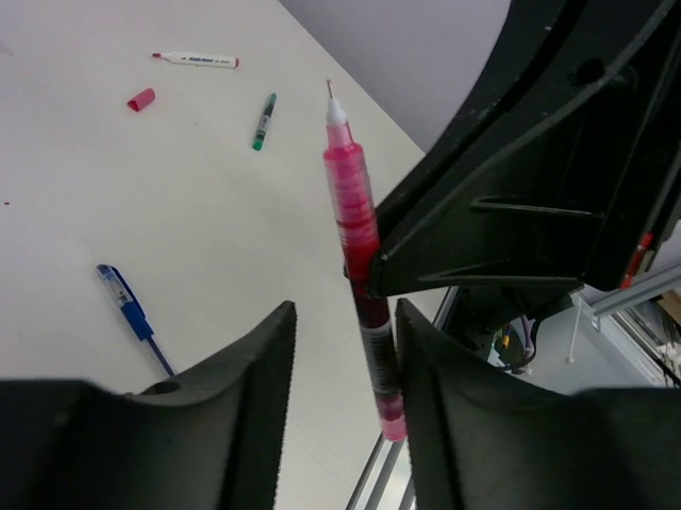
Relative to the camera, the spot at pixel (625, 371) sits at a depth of 0.747 metres.
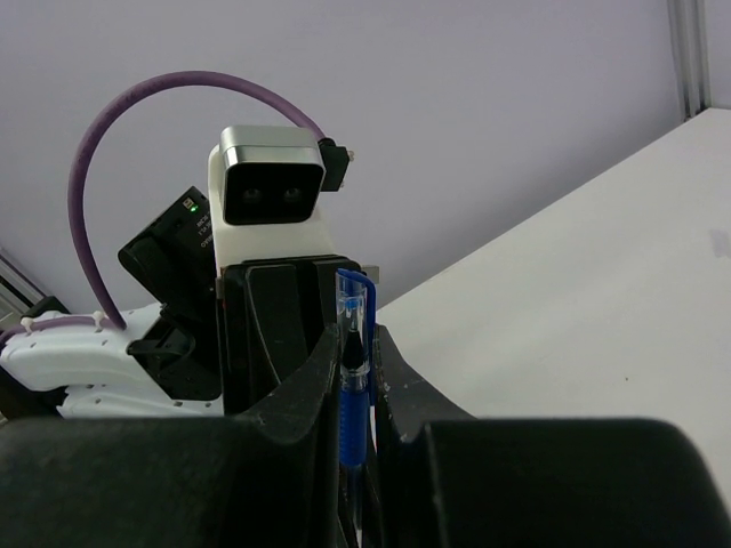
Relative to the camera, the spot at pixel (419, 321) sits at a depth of 0.628 metres.
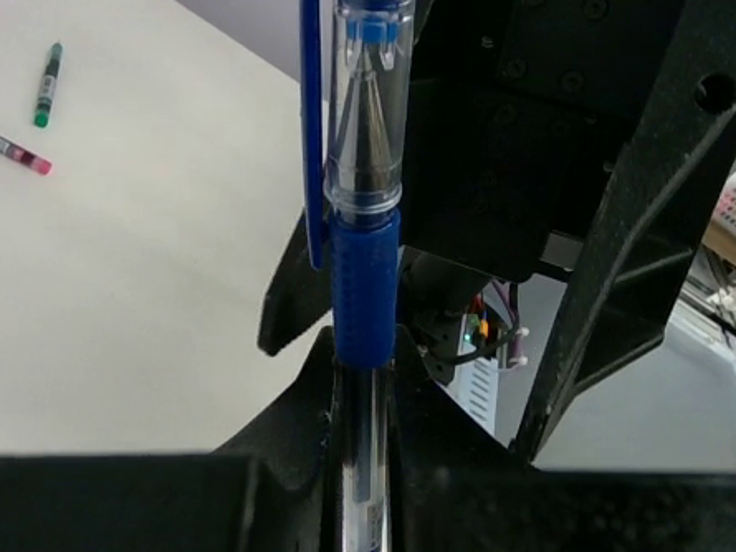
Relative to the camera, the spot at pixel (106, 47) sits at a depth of 0.601 metres.
